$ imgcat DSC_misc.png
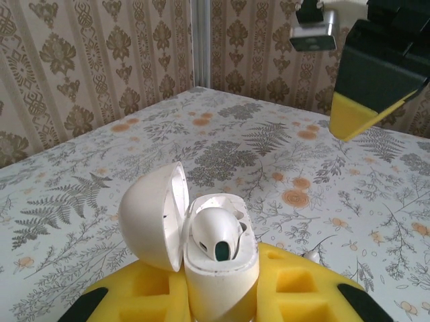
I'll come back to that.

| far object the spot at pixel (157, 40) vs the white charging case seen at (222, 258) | the spot at pixel (157, 40) |
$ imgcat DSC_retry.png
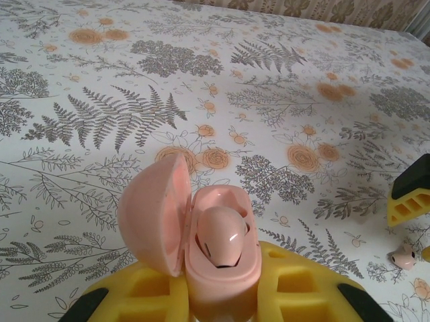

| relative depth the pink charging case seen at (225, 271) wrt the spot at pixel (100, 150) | -18 centimeters |
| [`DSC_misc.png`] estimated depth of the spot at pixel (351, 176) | 44 centimeters |
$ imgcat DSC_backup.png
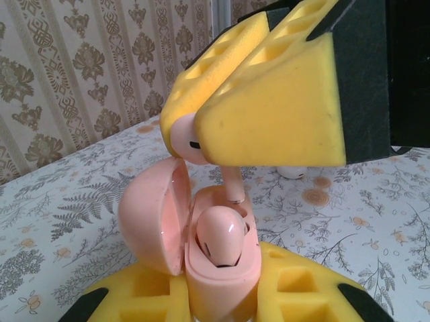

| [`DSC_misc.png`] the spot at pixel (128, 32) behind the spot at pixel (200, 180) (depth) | 17 centimeters |
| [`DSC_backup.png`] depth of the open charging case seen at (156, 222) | 6 centimeters |
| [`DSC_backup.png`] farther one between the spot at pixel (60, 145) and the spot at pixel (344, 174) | the spot at pixel (60, 145) |
